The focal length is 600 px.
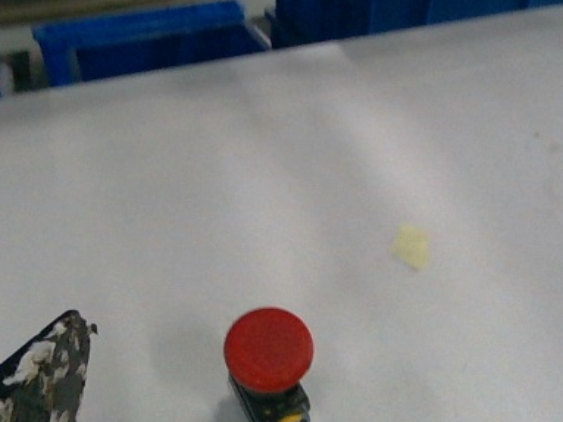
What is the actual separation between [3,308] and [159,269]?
0.089m

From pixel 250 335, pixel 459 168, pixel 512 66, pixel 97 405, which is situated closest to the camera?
pixel 250 335

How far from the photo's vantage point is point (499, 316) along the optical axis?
0.351 m

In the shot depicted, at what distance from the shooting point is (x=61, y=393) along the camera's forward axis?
8.9 centimetres

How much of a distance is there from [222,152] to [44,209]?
128 mm

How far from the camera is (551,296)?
1.193 ft

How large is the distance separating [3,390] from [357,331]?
0.908ft

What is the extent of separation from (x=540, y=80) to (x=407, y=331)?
30.3cm

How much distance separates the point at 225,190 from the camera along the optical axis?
0.410 metres

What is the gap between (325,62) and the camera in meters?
0.522

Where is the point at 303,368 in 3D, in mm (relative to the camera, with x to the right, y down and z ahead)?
(9, 64, 245)

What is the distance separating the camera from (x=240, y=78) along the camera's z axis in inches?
19.60

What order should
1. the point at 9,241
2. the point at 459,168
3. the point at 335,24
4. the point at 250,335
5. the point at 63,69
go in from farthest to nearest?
the point at 63,69 > the point at 335,24 > the point at 459,168 > the point at 9,241 > the point at 250,335

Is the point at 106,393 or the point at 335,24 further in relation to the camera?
the point at 335,24

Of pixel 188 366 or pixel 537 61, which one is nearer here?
pixel 188 366

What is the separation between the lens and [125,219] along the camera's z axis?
0.388 meters

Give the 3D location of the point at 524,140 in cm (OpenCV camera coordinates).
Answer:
(19.1, -5.6, 46.4)

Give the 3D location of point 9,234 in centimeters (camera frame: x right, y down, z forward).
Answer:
(-17.1, 1.5, 37.6)

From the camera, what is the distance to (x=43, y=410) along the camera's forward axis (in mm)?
84

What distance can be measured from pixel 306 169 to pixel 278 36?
0.683 meters

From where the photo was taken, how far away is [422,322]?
1.135 ft

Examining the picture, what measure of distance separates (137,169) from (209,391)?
6.94 inches

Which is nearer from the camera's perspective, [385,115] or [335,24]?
[385,115]
